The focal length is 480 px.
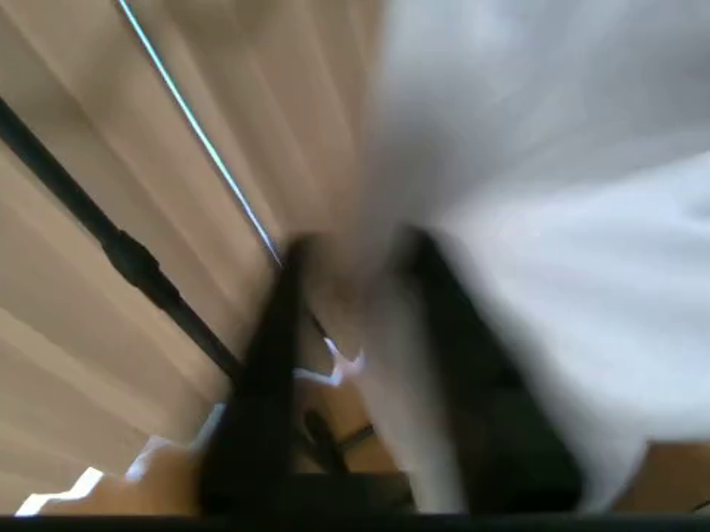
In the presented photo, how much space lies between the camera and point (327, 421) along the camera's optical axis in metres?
1.178

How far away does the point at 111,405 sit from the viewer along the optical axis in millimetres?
1031

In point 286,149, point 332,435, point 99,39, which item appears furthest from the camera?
point 332,435

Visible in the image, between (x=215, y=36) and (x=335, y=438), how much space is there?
2.957 feet

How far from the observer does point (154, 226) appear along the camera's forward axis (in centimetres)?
75.7

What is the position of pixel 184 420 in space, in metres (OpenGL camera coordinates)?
(-0.414, -0.373, -1.143)

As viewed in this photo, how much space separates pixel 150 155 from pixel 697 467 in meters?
1.131

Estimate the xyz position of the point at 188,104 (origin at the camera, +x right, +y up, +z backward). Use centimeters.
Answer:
(-21.4, 20.8, -60.8)

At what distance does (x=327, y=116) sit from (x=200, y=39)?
22.3 centimetres

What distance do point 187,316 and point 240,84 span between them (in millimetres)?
339

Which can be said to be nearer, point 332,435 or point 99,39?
point 99,39

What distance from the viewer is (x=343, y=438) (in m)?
1.145

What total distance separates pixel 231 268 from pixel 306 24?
1.457ft

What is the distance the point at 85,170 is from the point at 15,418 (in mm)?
574

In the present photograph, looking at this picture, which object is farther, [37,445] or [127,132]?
[37,445]

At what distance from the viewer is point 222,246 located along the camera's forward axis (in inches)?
32.72

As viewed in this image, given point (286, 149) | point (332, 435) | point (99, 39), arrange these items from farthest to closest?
1. point (332, 435)
2. point (286, 149)
3. point (99, 39)

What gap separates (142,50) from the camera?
1.779 feet

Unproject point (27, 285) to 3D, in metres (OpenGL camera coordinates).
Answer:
(-0.498, -0.030, -0.700)

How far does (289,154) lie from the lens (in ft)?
2.485

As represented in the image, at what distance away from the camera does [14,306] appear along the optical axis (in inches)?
27.60

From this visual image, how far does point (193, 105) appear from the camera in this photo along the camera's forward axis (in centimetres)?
61.1

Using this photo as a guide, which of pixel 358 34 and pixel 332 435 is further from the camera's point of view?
pixel 332 435
